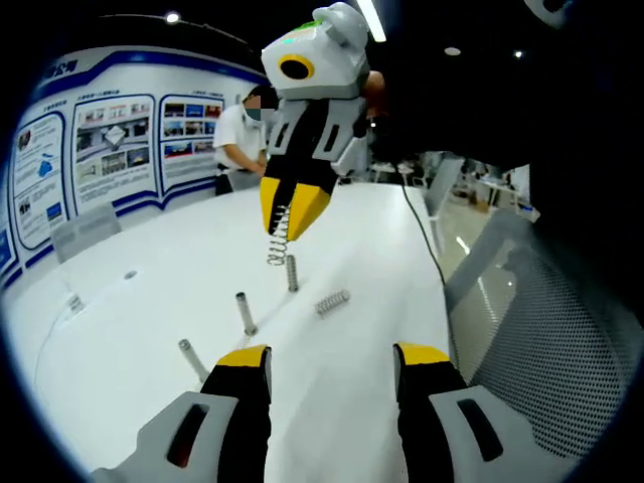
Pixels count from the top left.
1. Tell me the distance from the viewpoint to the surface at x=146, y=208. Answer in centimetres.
149.2 centimetres
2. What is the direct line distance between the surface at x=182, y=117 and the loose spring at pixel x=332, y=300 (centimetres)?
248.0 centimetres
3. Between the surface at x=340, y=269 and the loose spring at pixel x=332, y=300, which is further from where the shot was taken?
The surface at x=340, y=269
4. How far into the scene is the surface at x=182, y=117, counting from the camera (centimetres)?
155.6 centimetres
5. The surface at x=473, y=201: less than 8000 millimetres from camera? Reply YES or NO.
YES
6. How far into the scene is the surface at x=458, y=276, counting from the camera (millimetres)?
299 millimetres
